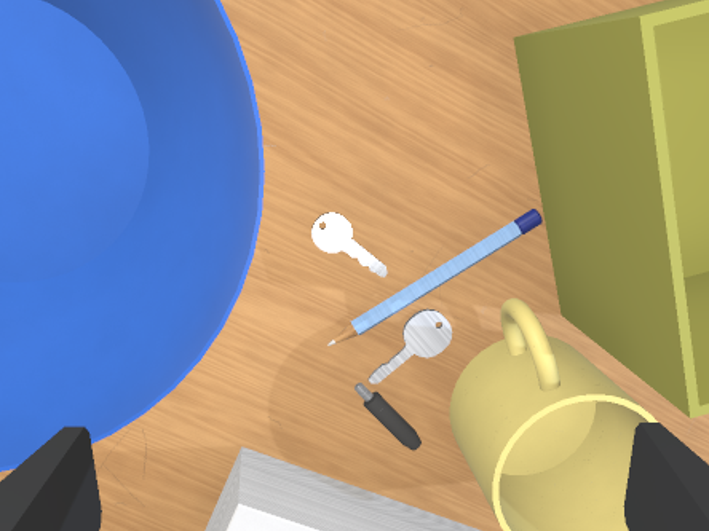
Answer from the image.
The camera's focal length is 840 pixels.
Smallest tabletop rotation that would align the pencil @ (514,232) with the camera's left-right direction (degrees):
31
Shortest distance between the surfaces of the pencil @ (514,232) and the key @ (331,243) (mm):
11
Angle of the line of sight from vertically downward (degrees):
13
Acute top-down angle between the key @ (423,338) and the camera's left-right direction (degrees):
40
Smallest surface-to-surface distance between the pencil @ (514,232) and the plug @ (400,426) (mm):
26
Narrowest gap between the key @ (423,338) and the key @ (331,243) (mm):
27
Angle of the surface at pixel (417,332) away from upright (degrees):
90
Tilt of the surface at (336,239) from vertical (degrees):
90
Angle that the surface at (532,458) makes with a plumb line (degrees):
90
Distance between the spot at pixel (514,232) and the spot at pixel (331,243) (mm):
97
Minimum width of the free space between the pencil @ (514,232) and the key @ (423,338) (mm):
7
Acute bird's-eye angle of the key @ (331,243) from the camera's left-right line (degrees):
48
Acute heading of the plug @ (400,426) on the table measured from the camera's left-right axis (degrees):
48
